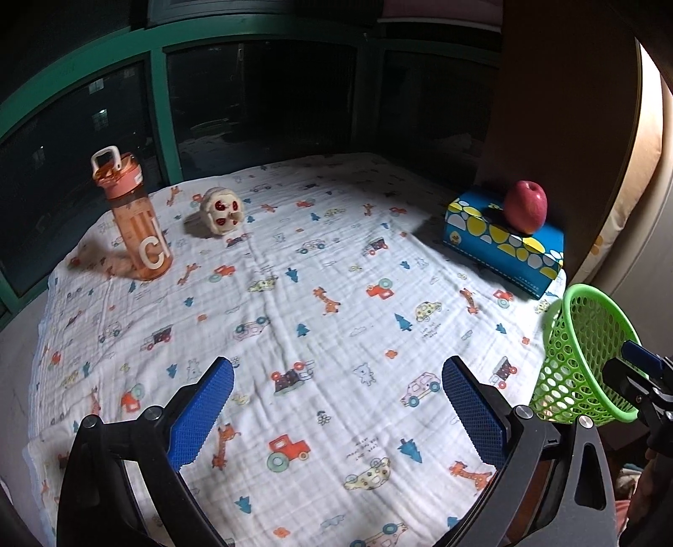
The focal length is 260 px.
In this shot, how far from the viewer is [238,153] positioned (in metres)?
0.584

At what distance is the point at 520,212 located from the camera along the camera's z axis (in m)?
0.313

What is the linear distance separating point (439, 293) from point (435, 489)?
27.0cm

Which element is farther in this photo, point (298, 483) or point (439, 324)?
point (439, 324)

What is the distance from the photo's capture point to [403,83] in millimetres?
602

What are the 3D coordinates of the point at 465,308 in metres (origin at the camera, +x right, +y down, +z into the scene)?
(0.188, 0.032, 0.343)

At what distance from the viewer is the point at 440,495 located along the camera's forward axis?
170 millimetres

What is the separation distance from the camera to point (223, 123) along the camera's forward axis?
503 millimetres

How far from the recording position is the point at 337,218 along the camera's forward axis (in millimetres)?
503

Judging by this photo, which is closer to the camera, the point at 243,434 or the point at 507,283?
the point at 243,434

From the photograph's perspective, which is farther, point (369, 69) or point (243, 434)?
point (369, 69)

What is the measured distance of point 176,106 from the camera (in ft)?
1.289

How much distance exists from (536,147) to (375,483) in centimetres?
59.5

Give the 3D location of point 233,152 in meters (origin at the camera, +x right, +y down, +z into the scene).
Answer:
(-0.266, -0.348, 0.574)

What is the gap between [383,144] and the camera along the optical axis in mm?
785

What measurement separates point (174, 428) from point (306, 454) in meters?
0.192

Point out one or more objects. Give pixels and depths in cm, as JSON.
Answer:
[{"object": "small cream skull toy", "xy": [223, 210], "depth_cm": 41.3}, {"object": "desk", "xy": [295, 294], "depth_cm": 35.7}]

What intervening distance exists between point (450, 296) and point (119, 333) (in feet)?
1.663
